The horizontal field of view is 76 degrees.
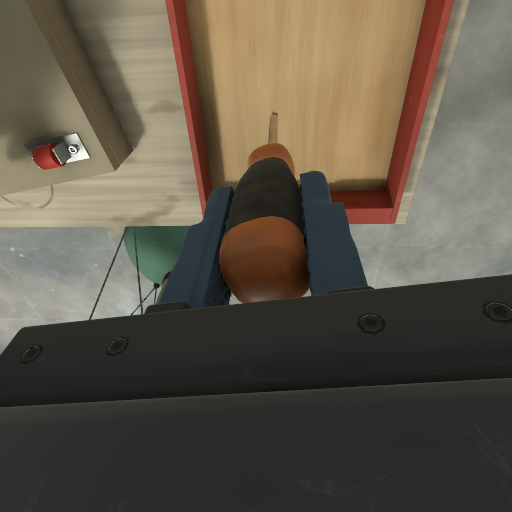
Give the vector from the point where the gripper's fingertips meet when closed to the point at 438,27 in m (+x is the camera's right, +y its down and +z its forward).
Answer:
(0.171, -0.195, 0.167)

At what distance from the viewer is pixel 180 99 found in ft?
1.401

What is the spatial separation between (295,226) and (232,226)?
0.022 meters

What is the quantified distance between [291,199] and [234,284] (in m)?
0.040

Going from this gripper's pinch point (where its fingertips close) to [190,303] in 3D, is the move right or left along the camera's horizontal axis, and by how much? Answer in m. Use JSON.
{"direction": "left", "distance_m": 0.024}

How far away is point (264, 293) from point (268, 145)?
9.4 centimetres

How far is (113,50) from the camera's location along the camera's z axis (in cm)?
39.6

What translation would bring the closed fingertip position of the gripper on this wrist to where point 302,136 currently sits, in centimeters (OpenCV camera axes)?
(5.7, -13.5, 29.0)

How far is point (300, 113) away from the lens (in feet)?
1.385

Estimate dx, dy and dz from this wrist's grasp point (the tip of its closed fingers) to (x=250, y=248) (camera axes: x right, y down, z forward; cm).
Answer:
(-0.8, 2.4, -4.9)

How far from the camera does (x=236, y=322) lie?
2.58 inches

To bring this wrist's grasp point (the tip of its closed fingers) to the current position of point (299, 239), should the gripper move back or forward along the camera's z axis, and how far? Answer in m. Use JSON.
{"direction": "back", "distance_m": 0.045}

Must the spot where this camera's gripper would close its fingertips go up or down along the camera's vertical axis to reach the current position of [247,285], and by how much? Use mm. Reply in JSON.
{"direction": "down", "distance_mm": 36}

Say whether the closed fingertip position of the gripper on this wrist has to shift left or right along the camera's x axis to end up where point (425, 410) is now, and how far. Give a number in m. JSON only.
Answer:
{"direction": "right", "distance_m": 0.017}

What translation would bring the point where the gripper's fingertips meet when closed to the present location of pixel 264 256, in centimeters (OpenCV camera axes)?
(-0.4, 2.7, -5.0)

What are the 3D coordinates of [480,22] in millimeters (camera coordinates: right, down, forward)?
(672, -698, 977)

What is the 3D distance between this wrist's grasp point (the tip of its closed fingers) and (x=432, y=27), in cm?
32.1

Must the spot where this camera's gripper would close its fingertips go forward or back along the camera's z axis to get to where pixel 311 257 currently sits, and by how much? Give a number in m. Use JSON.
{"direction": "back", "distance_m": 0.054}

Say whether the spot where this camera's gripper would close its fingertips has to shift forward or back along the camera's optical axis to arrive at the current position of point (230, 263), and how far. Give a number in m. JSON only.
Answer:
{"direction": "back", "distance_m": 0.046}

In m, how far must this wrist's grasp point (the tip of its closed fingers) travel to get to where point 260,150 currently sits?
0.035
